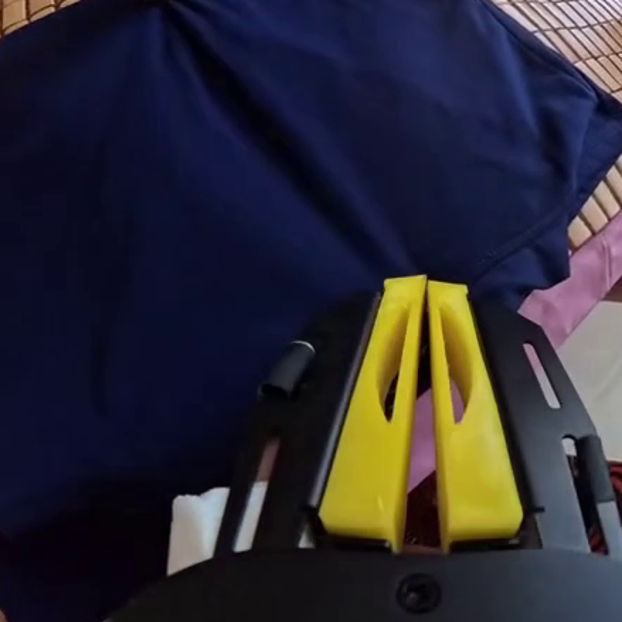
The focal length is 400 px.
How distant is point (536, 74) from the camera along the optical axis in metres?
0.252

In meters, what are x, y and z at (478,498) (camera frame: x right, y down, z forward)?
(0.027, 0.034, 0.062)

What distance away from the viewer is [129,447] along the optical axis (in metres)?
0.191

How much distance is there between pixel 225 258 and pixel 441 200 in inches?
5.20

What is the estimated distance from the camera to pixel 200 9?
9.98 inches

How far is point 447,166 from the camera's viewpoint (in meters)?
0.234

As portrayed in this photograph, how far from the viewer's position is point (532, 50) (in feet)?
0.853

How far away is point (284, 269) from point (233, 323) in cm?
3.9

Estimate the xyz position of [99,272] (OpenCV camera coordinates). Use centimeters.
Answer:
(-11.7, -1.8, 21.0)

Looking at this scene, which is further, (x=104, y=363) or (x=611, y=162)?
(x=611, y=162)

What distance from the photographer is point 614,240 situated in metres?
0.265

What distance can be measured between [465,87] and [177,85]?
7.89 inches

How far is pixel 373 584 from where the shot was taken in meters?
0.050

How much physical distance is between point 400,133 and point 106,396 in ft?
0.744

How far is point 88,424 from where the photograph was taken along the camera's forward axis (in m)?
0.191

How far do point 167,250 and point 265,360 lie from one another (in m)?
0.080

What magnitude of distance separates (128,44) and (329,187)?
0.198m

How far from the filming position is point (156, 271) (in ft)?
0.695

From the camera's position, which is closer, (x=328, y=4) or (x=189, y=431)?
(x=189, y=431)

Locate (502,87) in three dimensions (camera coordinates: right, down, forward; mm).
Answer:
(134, -169, 243)
